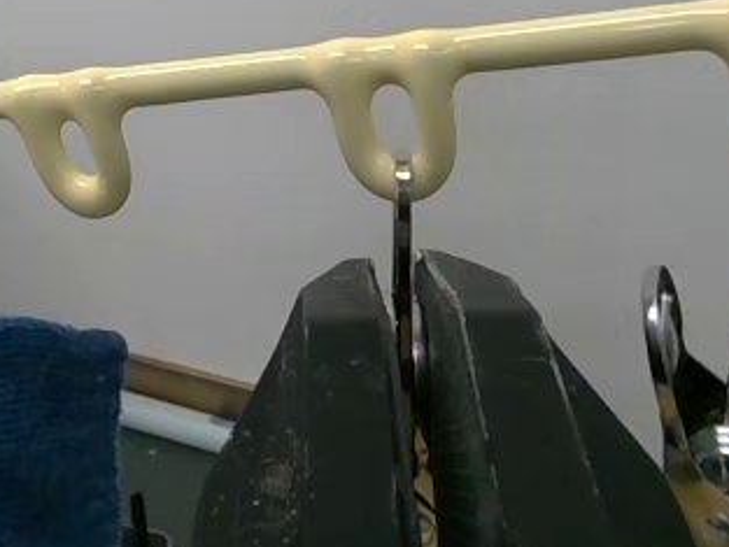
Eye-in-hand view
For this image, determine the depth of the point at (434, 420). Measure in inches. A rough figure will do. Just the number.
3
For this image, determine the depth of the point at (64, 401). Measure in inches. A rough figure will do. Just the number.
6
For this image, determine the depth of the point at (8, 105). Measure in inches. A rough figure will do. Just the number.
4
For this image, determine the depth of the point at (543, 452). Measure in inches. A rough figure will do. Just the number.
3
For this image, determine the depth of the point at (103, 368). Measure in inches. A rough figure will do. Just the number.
6
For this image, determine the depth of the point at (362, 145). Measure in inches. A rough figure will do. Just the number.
4
